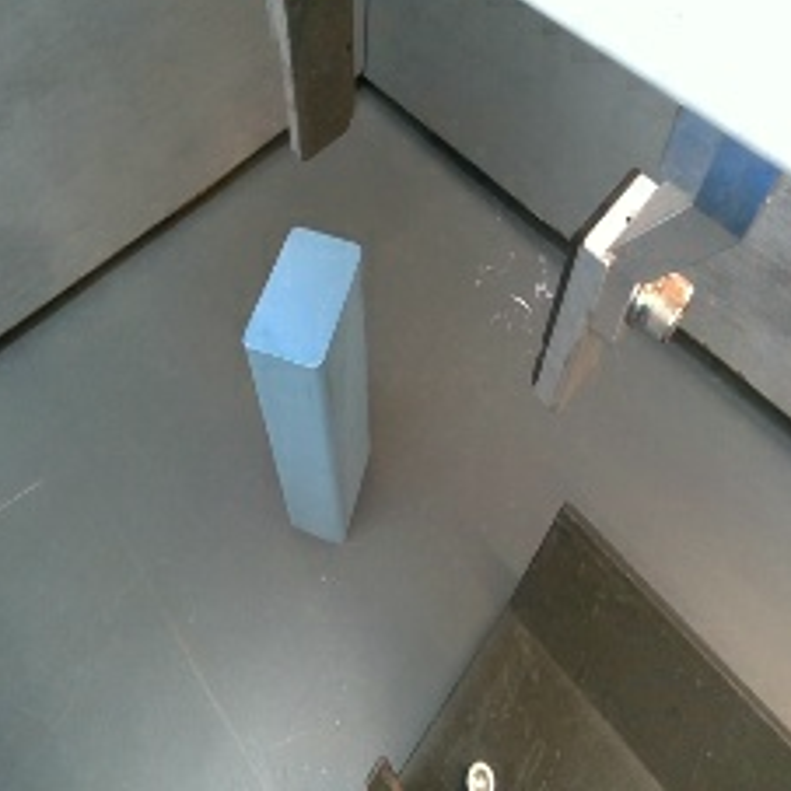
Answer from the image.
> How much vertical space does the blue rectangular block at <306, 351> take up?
I'd say 0.100 m.
